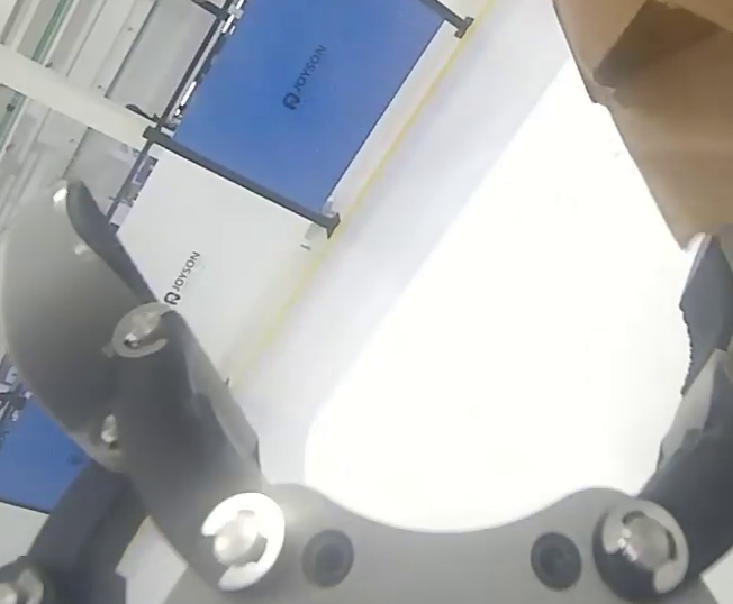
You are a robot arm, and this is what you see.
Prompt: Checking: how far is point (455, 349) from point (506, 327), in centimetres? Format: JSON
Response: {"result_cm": 7.5}

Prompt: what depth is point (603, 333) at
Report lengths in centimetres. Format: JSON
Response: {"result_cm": 38.5}

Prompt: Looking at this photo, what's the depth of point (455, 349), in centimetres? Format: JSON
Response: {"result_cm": 55.3}

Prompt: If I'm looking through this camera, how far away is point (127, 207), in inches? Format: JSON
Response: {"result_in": 147.5}

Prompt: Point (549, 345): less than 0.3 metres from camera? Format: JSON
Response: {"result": false}

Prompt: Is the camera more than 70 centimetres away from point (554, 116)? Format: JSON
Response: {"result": false}

